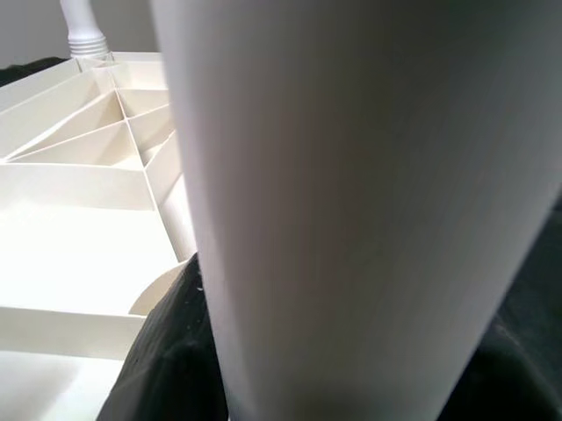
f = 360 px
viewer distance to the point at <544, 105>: 44 mm
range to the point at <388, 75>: 43 mm
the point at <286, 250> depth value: 56 mm
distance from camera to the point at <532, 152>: 47 mm
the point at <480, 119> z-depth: 45 mm
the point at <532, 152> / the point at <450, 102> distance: 15 mm
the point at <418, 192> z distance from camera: 49 mm
